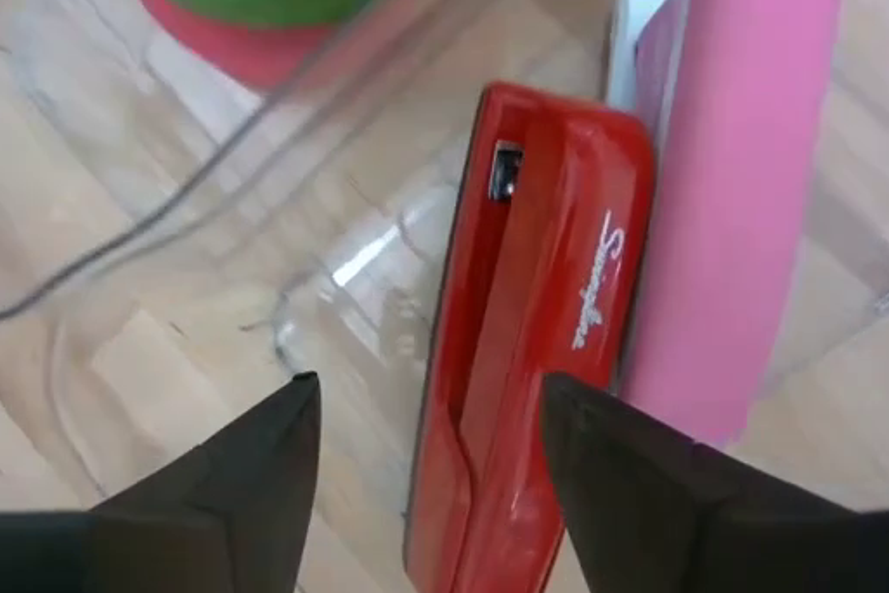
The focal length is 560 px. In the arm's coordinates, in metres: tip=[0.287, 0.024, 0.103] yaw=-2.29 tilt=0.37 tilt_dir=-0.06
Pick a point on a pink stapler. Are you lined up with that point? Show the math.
Pink stapler: pixel (725, 212)
Spot straight below the gripper: (469, 342)
Error right in the picture ≈ 0.064 m
Error up in the picture ≈ 0.039 m
Picture right, in the arm's axes = (cos(yaw), sin(yaw)) = (cos(-2.29), sin(-2.29)) = (-0.659, -0.752)
Picture up, in the arm's axes = (-sin(yaw), cos(yaw)) = (0.752, -0.659)
Move = error right * picture right + error up * picture up = 0.064 * (-0.659, -0.752) + 0.039 * (0.752, -0.659) = (-0.013, -0.074) m
Target = tip + move = (0.287, 0.024) + (-0.013, -0.074) = (0.274, -0.050) m
Length of the move = sqrt((-0.013)^2 + (-0.074)^2) = 0.075 m
Lined up (within 0.02 m)? 0.075 >= 0.02, so no
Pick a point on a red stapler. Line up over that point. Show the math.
Red stapler: pixel (525, 333)
Spot straight below the gripper: (469, 342)
Error right in the picture ≈ 0.017 m
Error up in the picture ≈ 0.007 m
Picture right, in the arm's axes = (cos(yaw), sin(yaw)) = (cos(-2.29), sin(-2.29)) = (-0.659, -0.752)
Picture up, in the arm's axes = (-sin(yaw), cos(yaw)) = (0.752, -0.659)
Move = error right * picture right + error up * picture up = 0.017 * (-0.659, -0.752) + 0.007 * (0.752, -0.659) = (-0.006, -0.017) m
Target = tip + move = (0.287, 0.024) + (-0.006, -0.017) = (0.281, 0.007) m
Length of the move = sqrt((-0.006)^2 + (-0.017)^2) = 0.018 m
Lined up already (within 0.02 m)? 0.018 < 0.02, so yes
